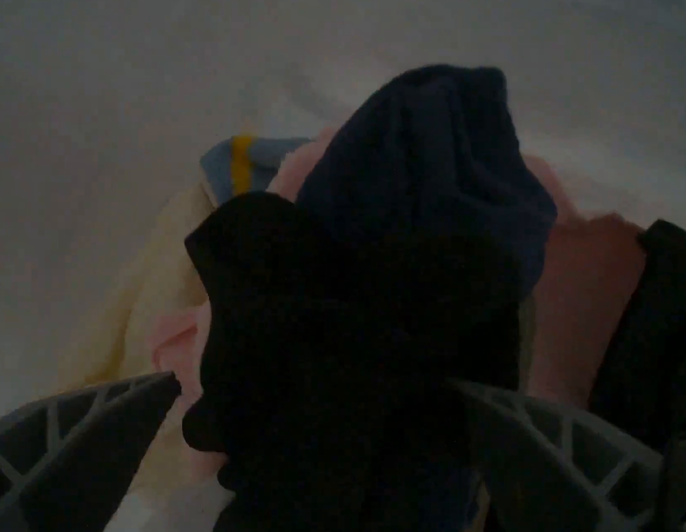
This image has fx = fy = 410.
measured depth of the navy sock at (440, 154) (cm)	12.3
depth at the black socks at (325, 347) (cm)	10.2
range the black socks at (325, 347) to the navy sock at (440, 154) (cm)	6.8
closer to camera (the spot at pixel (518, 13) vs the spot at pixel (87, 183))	spot at pixel (518, 13)
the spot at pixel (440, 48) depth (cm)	29.3
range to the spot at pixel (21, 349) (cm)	35.1
